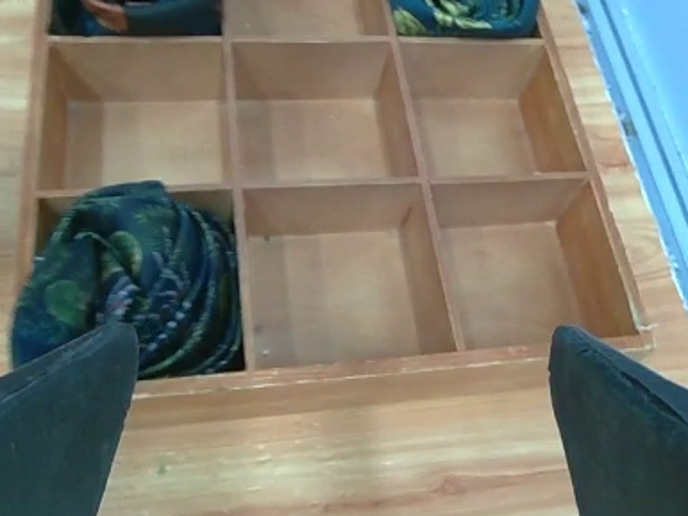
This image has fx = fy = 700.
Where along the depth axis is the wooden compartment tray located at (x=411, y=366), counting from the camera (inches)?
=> 11
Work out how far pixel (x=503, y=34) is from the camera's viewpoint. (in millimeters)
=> 357
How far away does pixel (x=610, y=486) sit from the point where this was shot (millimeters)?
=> 111
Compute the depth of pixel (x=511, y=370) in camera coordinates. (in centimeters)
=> 29
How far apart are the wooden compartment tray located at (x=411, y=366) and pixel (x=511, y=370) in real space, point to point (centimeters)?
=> 5
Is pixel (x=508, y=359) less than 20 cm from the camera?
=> No
